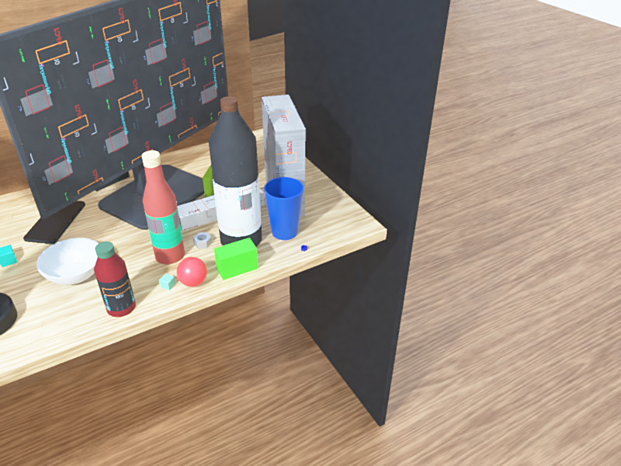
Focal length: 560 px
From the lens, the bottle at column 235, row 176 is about 102.7 cm away.
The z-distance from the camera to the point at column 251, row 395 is 177.7 cm.
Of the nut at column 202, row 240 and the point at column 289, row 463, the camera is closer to the nut at column 202, row 240.
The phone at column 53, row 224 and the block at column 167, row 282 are 34.1 cm apart.
